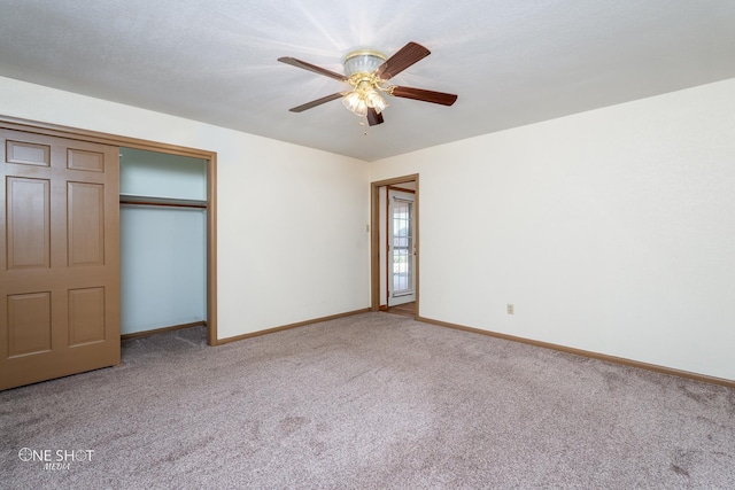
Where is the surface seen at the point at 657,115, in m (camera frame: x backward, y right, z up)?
(-2.93, 2.55, 1.14)

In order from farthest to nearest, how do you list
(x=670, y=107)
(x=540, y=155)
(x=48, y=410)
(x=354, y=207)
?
(x=354, y=207) > (x=540, y=155) > (x=670, y=107) > (x=48, y=410)

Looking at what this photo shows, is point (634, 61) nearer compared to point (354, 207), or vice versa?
point (634, 61)

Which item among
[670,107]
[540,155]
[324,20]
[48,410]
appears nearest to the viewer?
[324,20]

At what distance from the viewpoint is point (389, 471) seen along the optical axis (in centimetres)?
172

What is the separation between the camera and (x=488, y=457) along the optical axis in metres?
1.82

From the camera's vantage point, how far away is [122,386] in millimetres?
2691

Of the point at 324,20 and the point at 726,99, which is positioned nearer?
the point at 324,20

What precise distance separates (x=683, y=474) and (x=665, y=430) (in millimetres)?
437

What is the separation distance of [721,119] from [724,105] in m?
0.12

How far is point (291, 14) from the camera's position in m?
1.84

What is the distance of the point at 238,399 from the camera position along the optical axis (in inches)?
96.9

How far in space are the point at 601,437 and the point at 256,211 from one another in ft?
12.4

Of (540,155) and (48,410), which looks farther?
(540,155)

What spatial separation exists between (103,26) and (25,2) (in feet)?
1.08

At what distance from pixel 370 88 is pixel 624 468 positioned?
103 inches

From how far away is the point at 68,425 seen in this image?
7.00 ft

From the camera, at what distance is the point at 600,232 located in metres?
3.24

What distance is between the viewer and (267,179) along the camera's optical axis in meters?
4.16

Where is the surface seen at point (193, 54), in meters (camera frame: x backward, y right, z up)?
(-2.25, -1.17, 1.29)

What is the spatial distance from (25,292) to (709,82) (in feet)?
18.9

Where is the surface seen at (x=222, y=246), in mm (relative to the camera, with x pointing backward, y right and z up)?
(-3775, -1645, -13)

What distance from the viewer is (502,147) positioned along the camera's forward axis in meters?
3.90
